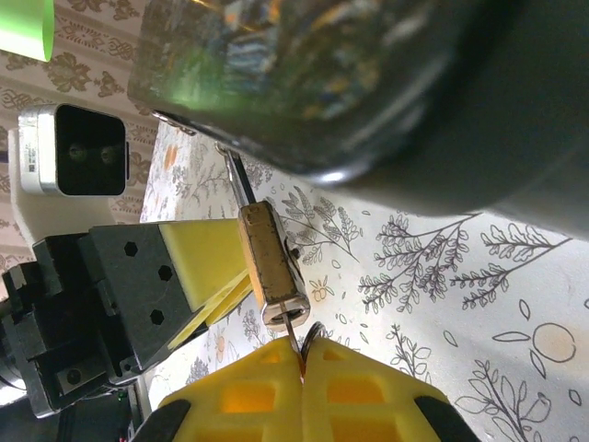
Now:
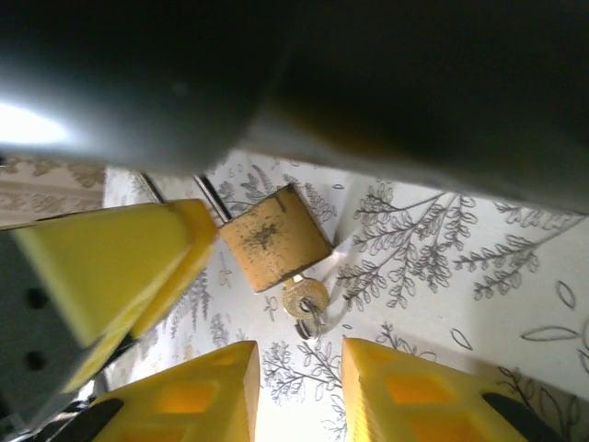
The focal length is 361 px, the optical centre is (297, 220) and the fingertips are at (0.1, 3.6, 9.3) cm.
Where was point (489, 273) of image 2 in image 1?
[474, 290]
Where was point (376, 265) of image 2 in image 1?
[391, 278]
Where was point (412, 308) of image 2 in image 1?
[416, 313]
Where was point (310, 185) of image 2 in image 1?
[342, 209]
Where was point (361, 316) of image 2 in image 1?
[375, 317]
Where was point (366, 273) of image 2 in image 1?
[383, 283]
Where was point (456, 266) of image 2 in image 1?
[451, 283]
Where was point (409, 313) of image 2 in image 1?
[413, 317]
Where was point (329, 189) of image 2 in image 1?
[358, 214]
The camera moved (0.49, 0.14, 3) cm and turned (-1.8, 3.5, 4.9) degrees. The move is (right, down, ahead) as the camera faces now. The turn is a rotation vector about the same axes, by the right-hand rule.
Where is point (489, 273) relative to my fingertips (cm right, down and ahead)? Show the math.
In image 1: (474, 290)
Lens distortion: small
Corrected for the turn = (474, 290) rotated by (1.8, -3.5, -4.9) degrees = (451, 263)
Shift in x = 451 − 489 = -38 px
Pixels from centre = 451 − 297 = 154 px
Depth = (focal length × move right − pixels from centre × move ahead) / shift = (361 × 0.49 − 154 × 3) / (-38) = (176.89 − 462) / (-38) = -285.11 / (-38) = 7.5 cm
Right of the camera = (x − centre x) × depth / focal length = (489 − 297) × 7.5 / 361 = 4.0 cm
Down from the camera = (y − centre y) × depth / focal length = (273 − 220) × 7.5 / 361 = 1.1 cm
From the fingertips = (right, down, depth) − fingertips = (4.0, 1.1, 7.5) − (0.1, 3.6, 9.3) = (3.9, -2.5, -1.8) cm
If I closed now, would that point be between the fingertips? no
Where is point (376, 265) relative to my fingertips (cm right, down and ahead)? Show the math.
In image 1: (391, 278)
Lens distortion: small
Corrected for the turn = (391, 278) rotated by (1.8, -3.5, -4.9) degrees = (371, 259)
Shift in y = 259 − 265 = -6 px, too small to triangulate
Depth ≈ 10.3 cm
Right of the camera = (x − centre x) × depth / focal length = (376 − 297) × 10.3 / 361 = 2.3 cm
Down from the camera = (y − centre y) × depth / focal length = (265 − 220) × 10.3 / 361 = 1.3 cm
From the fingertips = (right, down, depth) − fingertips = (2.3, 1.3, 10.3) − (0.1, 3.6, 9.3) = (2.2, -2.3, 1.0) cm
If I closed now, would that point be between the fingertips? no
